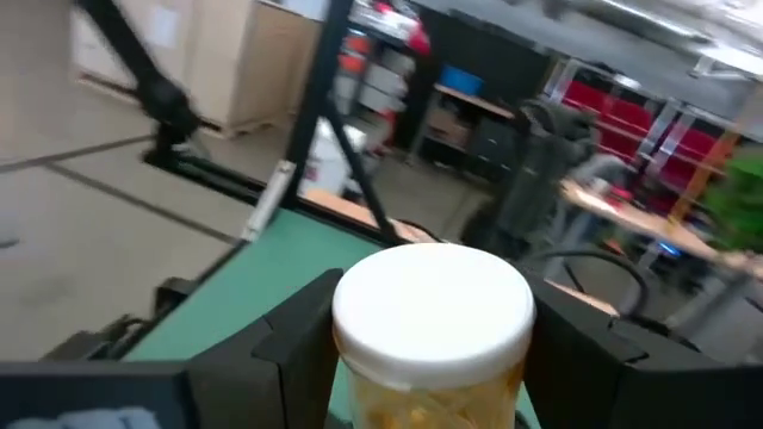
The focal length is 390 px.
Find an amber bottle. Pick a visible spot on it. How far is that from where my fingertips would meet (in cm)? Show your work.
Where the fingertips would meet: pixel (420, 281), depth ≈ 10.9 cm
Amber bottle: pixel (432, 340), depth ≈ 7.8 cm
Ahead = object depth - fingertip depth = 7.8 - 10.9 = -3.1 cm
Right of the fingertips ≈ -0.1 cm
Down from the fingertips ≈ 0.7 cm
Distance = √(ahead² + right² + down²) = √((-3.1)² + (-0.1)² + 0.7²) = 3.2 cm
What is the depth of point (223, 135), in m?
3.024
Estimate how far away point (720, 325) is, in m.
2.731
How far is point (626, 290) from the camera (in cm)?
312.7
